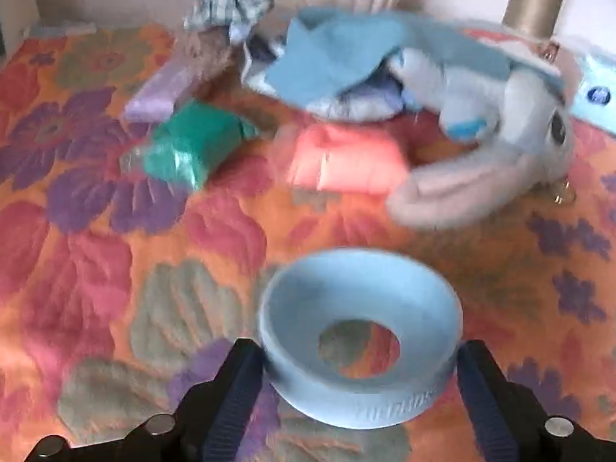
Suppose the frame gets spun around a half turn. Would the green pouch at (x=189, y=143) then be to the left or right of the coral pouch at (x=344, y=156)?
right
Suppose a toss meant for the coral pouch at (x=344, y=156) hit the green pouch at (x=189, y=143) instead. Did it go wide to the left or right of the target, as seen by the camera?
left
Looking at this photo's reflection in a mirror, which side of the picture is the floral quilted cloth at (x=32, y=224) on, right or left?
right
